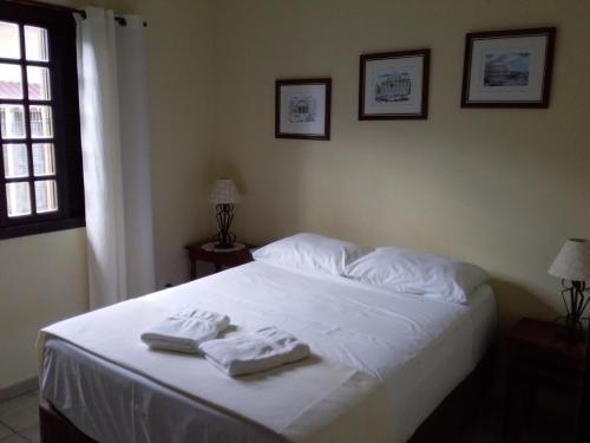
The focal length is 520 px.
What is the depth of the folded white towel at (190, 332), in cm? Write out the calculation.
Endpoints: (140, 338), (230, 319)
Physical span ≈ 36.0 cm
Apparent span = √((230 - 140)² + (338 - 319)²) = 92 px
Depth = focal length × physical span / apparent span = 520 × 36.0 / 92 = 203.5 cm
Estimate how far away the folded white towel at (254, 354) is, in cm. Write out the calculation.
Endpoints: (208, 361), (304, 342)
Physical span ≈ 34.9 cm
Apparent span = √((304 - 208)² + (361 - 342)²) = 98 px
Depth = focal length × physical span / apparent span = 520 × 34.9 / 98 = 185.2 cm
